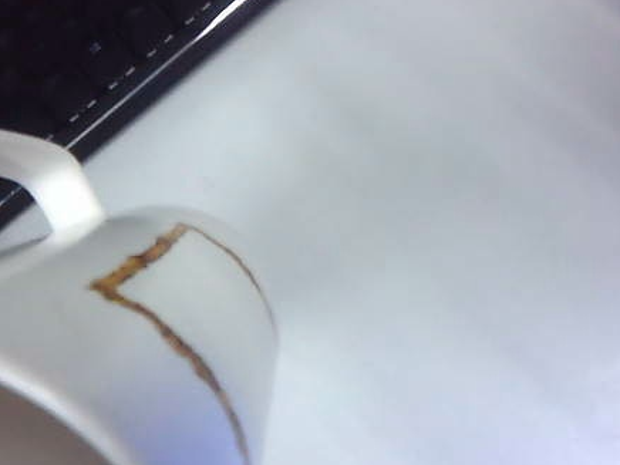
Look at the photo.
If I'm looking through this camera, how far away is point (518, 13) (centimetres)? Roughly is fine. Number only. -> 30
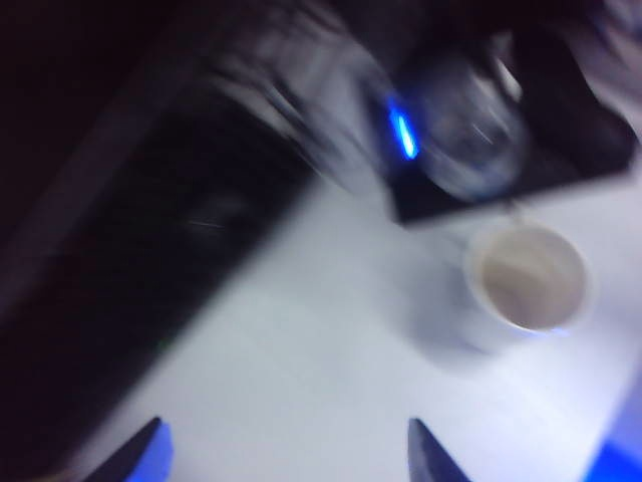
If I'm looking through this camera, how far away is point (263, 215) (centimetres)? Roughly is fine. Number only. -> 44
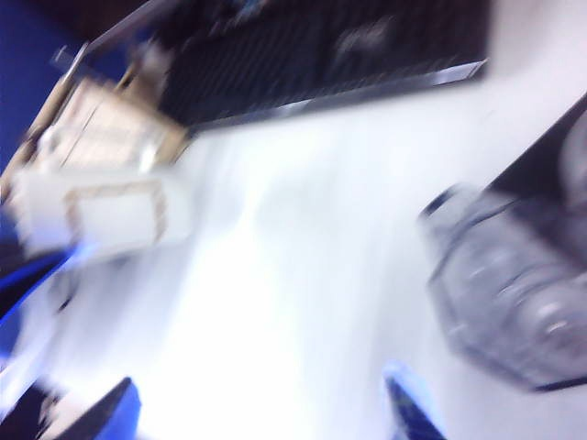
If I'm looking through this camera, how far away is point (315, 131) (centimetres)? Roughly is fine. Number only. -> 43
